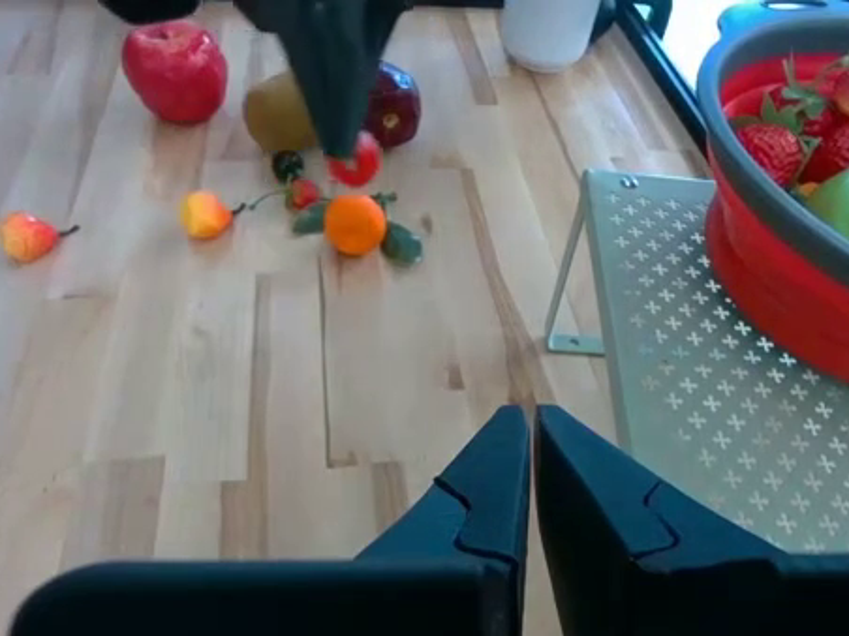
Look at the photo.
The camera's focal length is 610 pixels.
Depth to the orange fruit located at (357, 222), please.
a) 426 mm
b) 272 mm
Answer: a
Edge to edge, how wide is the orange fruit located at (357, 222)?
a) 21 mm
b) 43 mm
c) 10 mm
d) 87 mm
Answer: b
